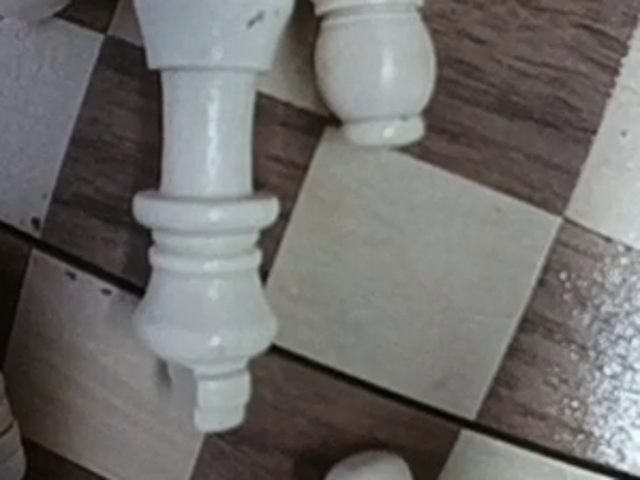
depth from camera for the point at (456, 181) Looks like 8.6 cm.
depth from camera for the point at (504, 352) Looks like 8.8 cm.
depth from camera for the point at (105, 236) Looks like 9.2 cm.
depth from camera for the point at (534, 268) Looks like 8.6 cm.
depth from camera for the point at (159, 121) Looks like 8.9 cm.
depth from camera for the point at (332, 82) Looks like 7.6 cm.
